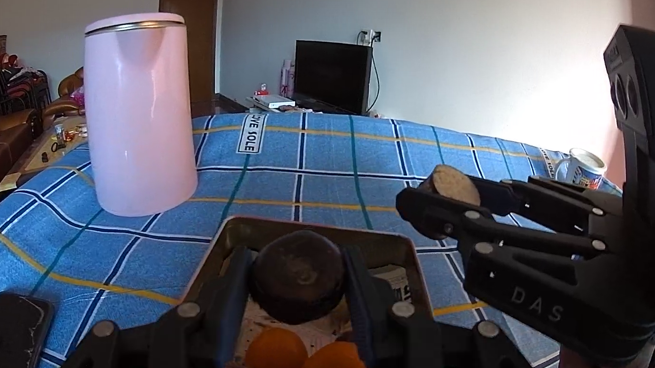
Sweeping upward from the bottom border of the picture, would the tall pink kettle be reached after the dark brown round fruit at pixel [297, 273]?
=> yes
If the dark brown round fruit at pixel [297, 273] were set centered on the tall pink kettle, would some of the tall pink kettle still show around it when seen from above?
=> yes
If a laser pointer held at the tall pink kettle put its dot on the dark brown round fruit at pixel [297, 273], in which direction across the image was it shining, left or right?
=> right
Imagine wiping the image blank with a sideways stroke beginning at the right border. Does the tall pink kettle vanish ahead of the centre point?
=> no
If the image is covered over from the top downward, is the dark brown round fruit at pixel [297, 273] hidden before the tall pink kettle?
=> no
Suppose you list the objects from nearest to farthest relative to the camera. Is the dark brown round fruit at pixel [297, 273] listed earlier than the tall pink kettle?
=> yes
